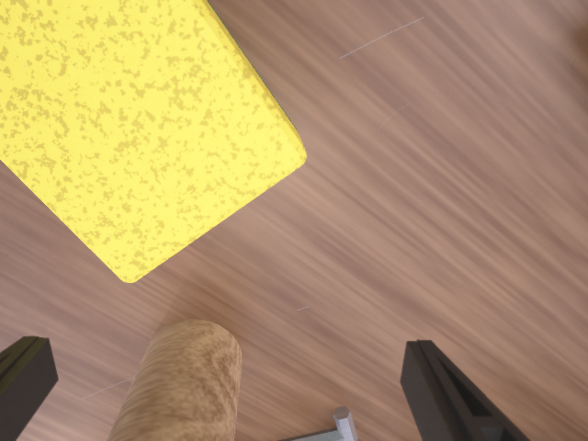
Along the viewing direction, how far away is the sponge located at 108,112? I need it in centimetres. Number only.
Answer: 10.5
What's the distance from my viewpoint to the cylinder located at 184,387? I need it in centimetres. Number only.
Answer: 13.9
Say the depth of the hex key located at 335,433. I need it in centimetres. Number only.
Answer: 20.0
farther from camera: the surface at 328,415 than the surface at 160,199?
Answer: yep
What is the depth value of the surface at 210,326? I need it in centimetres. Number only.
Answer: 17.4
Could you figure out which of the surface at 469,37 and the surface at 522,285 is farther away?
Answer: surface at 522,285
